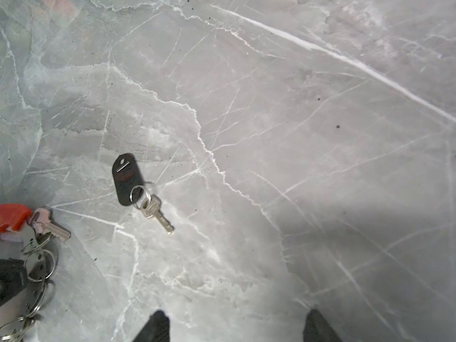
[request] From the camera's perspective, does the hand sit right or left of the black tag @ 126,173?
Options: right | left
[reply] right
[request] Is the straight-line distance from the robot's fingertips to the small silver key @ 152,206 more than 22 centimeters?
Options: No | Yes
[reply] No
